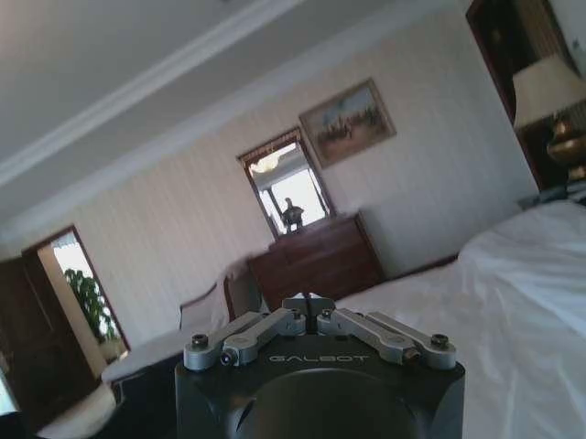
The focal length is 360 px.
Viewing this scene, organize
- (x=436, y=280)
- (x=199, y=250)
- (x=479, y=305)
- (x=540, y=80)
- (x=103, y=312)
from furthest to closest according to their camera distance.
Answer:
(x=103, y=312) → (x=199, y=250) → (x=540, y=80) → (x=436, y=280) → (x=479, y=305)

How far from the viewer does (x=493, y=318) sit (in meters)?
1.00

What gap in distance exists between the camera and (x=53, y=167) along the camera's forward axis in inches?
133.75

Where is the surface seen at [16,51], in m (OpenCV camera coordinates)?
(-1.547, -0.966, 2.024)

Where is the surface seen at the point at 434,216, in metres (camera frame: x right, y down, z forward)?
(1.389, -0.050, 3.431)

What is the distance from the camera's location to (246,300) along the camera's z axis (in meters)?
3.48

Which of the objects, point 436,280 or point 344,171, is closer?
point 436,280

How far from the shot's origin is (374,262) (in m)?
3.16

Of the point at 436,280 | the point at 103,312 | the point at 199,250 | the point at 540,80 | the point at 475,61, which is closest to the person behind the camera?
the point at 436,280

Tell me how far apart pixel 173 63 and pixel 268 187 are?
4.771ft

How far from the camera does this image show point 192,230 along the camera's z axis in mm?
3972

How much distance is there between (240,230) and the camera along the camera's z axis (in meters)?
3.86

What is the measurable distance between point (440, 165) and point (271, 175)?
1.64m

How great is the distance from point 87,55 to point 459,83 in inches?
118.42

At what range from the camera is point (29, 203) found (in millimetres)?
4050

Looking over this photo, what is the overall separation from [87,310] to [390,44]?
16.087 ft

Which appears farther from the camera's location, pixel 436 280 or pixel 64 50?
pixel 64 50

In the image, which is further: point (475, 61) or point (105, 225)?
point (105, 225)

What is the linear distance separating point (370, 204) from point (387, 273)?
71.0 centimetres

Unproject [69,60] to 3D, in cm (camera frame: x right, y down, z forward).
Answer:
(-140.4, -102.7, 226.7)

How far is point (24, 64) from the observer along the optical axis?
2134 millimetres

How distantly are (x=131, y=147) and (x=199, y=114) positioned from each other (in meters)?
0.81

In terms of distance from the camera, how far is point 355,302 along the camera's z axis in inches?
64.46
